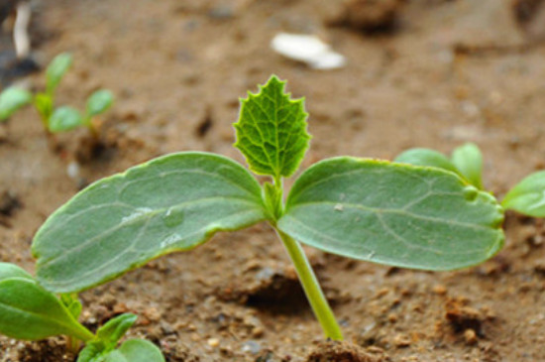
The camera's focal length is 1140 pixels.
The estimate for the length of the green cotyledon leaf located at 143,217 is 39 mm.
